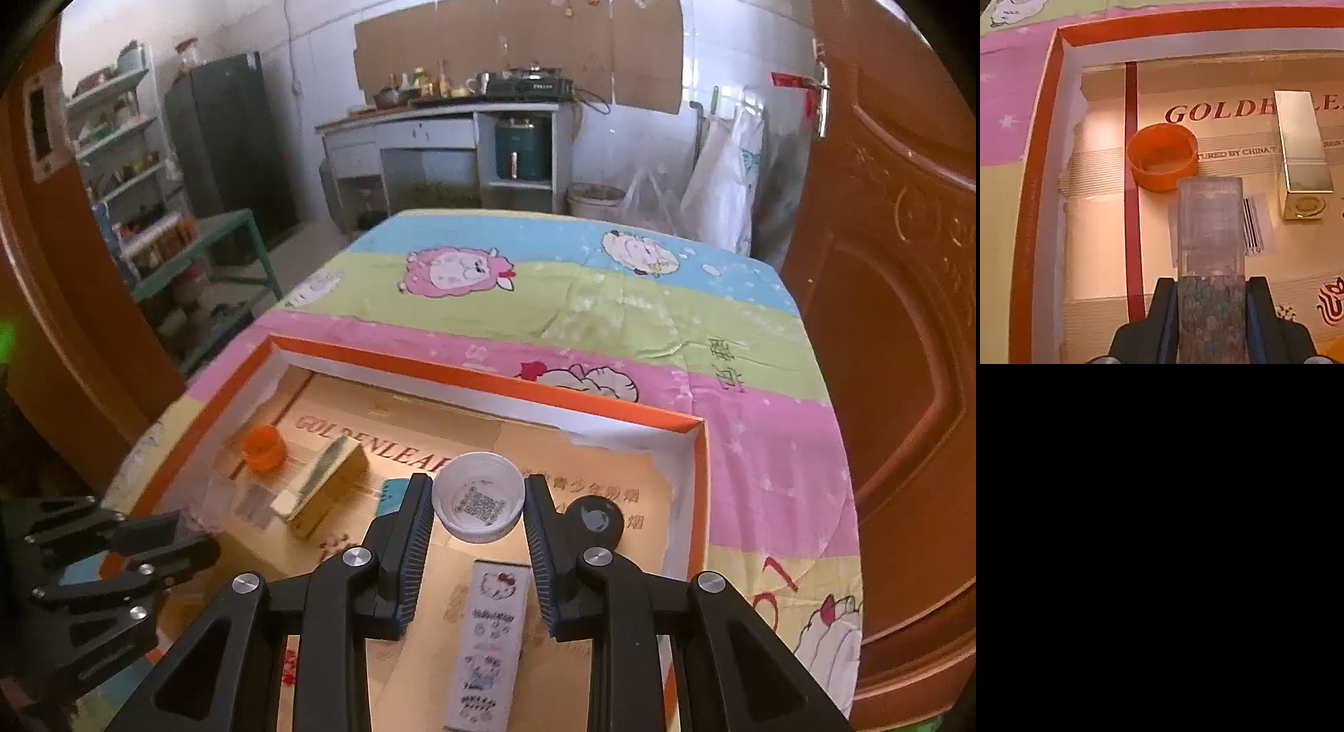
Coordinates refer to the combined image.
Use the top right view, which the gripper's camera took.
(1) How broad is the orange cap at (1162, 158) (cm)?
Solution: 3.1 cm
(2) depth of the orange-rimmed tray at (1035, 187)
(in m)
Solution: 0.146 m
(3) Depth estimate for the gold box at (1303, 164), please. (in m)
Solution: 0.154 m
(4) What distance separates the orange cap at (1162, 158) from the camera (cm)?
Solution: 17.7 cm
